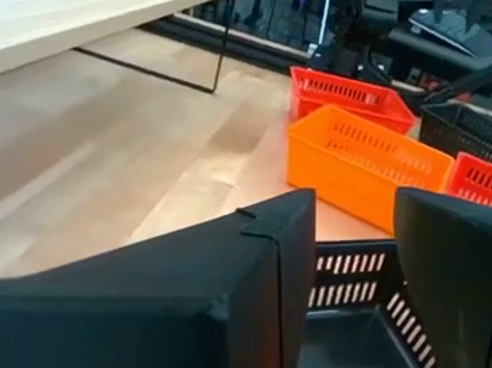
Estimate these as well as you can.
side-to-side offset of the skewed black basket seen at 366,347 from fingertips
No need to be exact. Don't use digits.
Right by twenty-five millimetres.
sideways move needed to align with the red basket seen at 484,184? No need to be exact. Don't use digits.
Right by one hundred seventy-one millimetres.
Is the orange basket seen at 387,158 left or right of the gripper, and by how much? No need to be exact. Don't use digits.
Right by seventy-one millimetres.
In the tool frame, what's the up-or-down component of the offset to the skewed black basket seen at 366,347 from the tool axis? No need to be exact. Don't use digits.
Down by one hundred seventy-seven millimetres.
